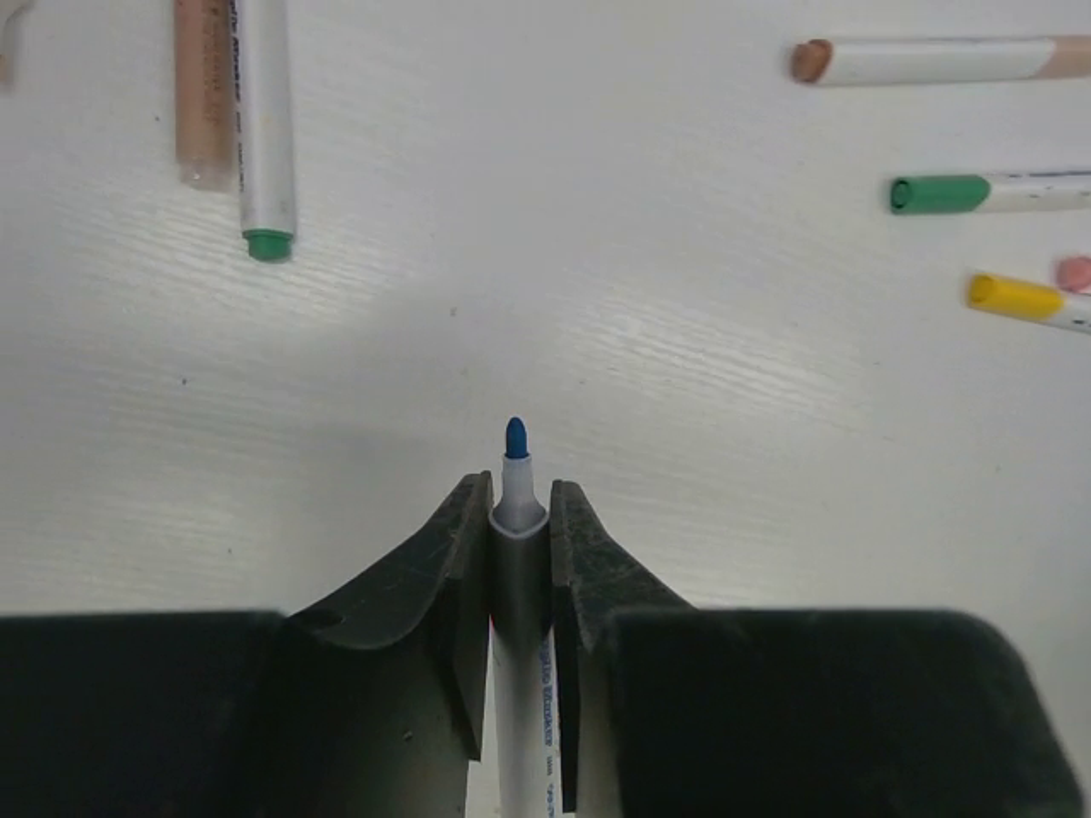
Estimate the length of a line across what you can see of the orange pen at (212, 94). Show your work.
Actual span ≈ 1.4 cm
Opposite edges: (177, 95), (233, 94)
Span in pixels = √((233 - 177)² + (95 - 94)²) = 56 px
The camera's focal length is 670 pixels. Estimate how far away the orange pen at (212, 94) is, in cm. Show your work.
Distance = focal length × actual span / span in pixels = 670 × 1.4 / 56 = 16.7 cm
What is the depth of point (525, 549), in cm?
12.5
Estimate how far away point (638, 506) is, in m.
0.219
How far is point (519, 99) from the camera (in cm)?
19.4
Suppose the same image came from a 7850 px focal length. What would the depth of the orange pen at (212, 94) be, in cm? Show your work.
Distance = focal length × actual span / span in pixels = 7850 × 1.4 / 56 = 196.2 cm
